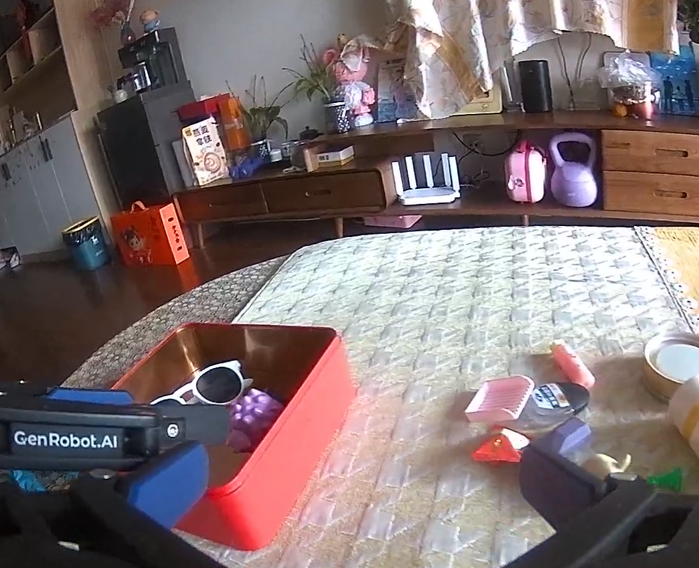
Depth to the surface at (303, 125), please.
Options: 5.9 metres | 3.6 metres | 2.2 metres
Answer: 2.2 metres
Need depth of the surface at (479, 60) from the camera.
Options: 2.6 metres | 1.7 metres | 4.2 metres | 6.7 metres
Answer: 1.7 metres
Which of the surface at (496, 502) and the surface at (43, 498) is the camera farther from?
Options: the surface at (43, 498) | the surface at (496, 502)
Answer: the surface at (496, 502)
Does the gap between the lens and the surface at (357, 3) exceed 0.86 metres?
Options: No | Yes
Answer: Yes
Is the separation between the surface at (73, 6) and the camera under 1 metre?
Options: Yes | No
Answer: No
